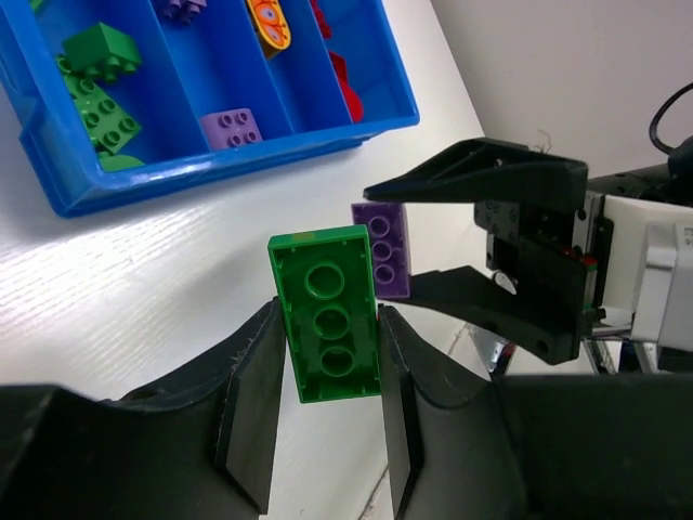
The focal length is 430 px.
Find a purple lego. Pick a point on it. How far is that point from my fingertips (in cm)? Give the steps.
Where the fingertips would meet: at (331, 313), depth: about 14.9 cm
Purple lego: at (383, 217), depth: about 25.4 cm
Forward = object depth - fingertip depth = 25.4 - 14.9 = 10.5 cm
Right of the fingertips: about 2.7 cm
Down from the fingertips: about -4.4 cm
Distance = sqrt(forward^2 + right^2 + down^2) = sqrt(10.5^2 + 2.7^2 + (-4.4)^2) = 11.7 cm
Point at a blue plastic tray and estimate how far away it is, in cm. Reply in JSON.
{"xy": [203, 67], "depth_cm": 36.0}
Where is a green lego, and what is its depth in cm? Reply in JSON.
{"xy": [321, 268], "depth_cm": 14.5}
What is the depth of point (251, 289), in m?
0.363
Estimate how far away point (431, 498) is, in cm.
6.7
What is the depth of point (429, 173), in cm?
26.6
